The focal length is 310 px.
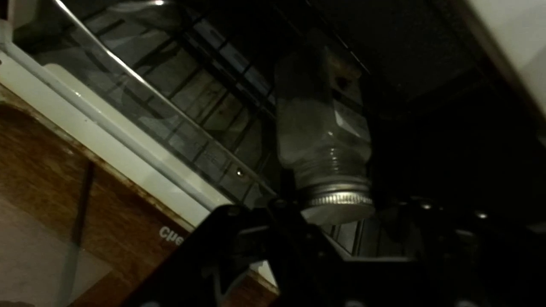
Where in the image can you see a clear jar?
[313,128]

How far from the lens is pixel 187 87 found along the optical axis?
0.224 metres

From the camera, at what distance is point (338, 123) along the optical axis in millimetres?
166

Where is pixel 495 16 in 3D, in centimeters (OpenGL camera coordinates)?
(5.6, 3.5, -8.0)

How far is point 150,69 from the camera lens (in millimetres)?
210

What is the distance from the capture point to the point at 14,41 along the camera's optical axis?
15.0 centimetres

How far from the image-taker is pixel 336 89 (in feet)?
0.587

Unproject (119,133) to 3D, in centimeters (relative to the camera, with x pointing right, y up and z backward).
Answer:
(-8.4, 1.2, -16.8)

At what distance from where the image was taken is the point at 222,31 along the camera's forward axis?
0.222m

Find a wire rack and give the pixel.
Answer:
(213, 97)

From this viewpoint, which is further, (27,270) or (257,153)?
(257,153)

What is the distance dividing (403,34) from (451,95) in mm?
81

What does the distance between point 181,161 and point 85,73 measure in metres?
0.074

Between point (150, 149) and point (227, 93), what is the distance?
0.090 meters

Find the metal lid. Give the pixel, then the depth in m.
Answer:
[341,201], 0.152 m

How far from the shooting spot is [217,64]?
239 millimetres

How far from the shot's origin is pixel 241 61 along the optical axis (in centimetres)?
23.0

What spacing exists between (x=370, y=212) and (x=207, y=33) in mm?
162

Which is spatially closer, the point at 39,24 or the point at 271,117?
the point at 39,24

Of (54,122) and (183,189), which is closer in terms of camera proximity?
(54,122)
